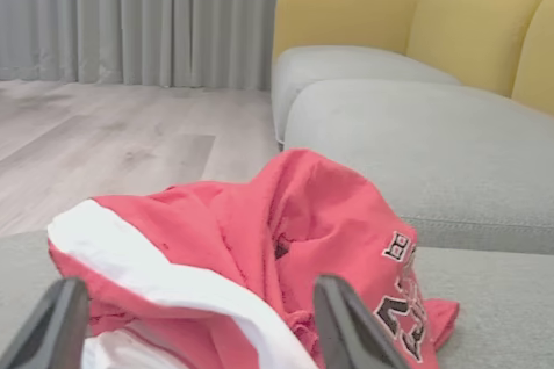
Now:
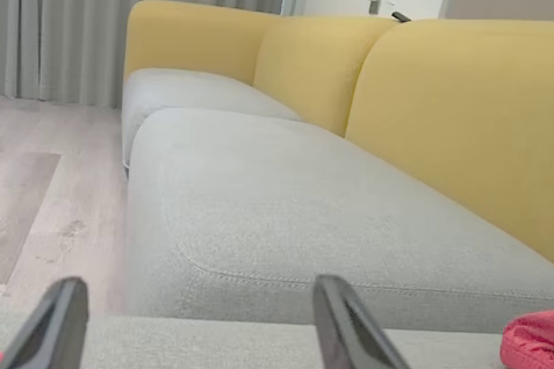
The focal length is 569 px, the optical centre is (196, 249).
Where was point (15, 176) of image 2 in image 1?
[176, 156]
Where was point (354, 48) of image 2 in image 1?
[520, 5]
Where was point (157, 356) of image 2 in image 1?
hidden
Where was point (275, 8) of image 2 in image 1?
out of view
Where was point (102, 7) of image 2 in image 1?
out of view
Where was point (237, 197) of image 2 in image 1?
[401, 151]
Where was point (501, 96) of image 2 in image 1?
out of view
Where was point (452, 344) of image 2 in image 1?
out of view
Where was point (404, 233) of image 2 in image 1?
out of view
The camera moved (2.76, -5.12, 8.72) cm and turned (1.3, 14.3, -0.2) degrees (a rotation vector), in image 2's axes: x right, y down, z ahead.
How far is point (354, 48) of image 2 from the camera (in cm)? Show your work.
In image 1: (520, 5)
Lens distortion: too large to triangulate
Depth by eye ≈ 162.6 cm
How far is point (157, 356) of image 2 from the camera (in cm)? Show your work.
In image 1: hidden, so can't triangulate
Depth by eye ≈ 36.7 cm
